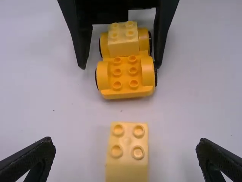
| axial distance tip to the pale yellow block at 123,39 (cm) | 9 |
